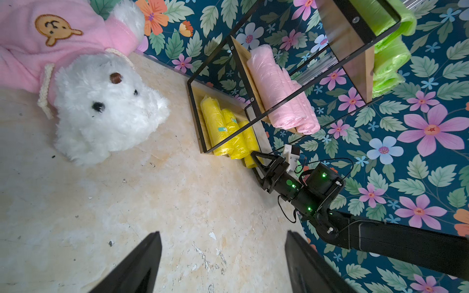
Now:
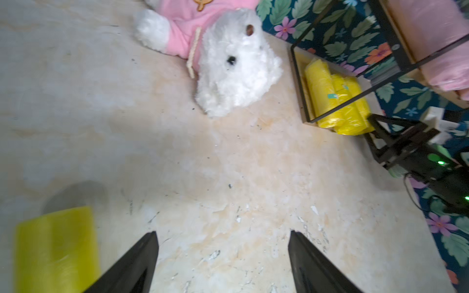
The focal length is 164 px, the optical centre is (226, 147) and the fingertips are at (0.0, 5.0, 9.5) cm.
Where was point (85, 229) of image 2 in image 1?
out of view
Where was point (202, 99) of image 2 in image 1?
[65, 145]
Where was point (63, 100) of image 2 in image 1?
out of view
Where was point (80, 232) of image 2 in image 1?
out of view
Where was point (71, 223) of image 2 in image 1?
out of view
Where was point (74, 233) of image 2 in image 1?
out of view
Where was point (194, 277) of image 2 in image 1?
out of view
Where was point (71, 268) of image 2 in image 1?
out of view
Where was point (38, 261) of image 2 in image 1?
out of view
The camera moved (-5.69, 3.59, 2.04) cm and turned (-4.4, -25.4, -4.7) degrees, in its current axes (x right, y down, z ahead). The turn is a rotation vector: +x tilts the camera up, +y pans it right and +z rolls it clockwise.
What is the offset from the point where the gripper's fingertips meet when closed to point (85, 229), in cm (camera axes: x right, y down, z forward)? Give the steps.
Same point in image 1: out of view, so can't triangulate
Estimated depth ≈ 14.2 cm
Right of the camera ≈ -12.2 cm
Down from the camera ≈ 6.6 cm
Offset = (right, down, depth) - fingertips = (-12.2, 6.6, 14.2) - (0.0, 5.0, 9.5) = (-12.2, 1.6, 4.7) cm
If I closed now, would that point be between the fingertips? no
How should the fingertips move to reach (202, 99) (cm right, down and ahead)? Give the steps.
Same point in image 1: (65, 145)
Lens distortion: small
Corrected for the turn = (65, 145) rotated by (4.4, 25.4, 4.7) degrees = (170, 127)
Parallax in x = 170 - 202 = -32 px
Pixels from centre = 170 - 226 = -56 px
Depth = (focal length * move right - pixels from centre * move ahead) / parallax = (164 * (-5.69) - (-56) * 2.04) / (-32) = (-933.16 - (-114.24)) / (-32) = -818.92 / (-32) = 25.6 cm
Right of the camera ≈ -3.8 cm
Down from the camera ≈ -7.1 cm
Offset = (right, down, depth) - fingertips = (-3.8, -7.1, 25.6) - (0.0, 5.0, 9.5) = (-3.8, -12.1, 16.1) cm
If I closed now, would that point be between the fingertips? no
